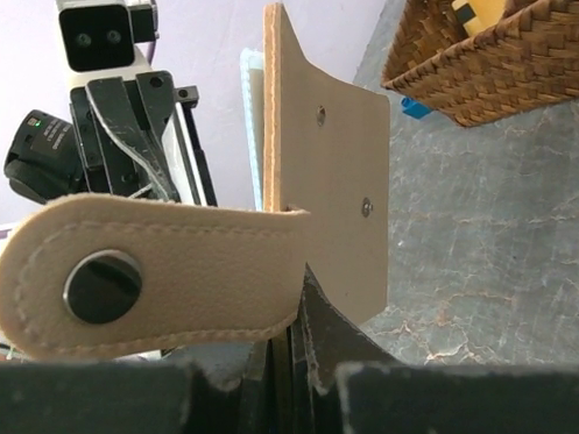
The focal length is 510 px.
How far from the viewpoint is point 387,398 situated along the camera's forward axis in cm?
3.3

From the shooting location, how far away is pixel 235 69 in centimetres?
81.1

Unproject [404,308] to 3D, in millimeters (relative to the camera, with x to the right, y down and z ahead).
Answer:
(91, 72, 396)

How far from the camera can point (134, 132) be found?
0.279 metres

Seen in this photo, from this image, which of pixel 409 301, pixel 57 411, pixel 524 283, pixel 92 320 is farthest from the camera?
pixel 409 301

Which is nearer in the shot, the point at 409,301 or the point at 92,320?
the point at 92,320

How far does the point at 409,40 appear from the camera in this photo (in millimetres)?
399

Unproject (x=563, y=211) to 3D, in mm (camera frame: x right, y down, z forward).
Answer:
(150, -3, 274)

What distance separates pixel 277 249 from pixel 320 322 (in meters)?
0.022

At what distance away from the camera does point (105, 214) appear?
6.4 centimetres

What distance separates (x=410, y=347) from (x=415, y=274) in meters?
0.060

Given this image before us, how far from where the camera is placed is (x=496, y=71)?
0.296 m

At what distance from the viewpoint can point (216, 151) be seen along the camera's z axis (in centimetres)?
83.7

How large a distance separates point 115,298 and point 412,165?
0.431 metres

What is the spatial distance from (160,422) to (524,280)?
289 mm

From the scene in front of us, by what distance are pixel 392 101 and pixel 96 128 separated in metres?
0.375

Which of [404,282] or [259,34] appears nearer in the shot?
[404,282]

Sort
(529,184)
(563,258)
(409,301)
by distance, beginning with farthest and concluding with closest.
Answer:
1. (409,301)
2. (529,184)
3. (563,258)

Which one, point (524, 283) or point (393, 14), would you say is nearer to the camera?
point (524, 283)

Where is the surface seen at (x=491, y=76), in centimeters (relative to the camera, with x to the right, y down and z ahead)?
(12.3, -8.6, 30.5)

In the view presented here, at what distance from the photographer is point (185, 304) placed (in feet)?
0.239

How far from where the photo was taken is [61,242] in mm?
61

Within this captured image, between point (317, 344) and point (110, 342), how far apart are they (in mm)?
35
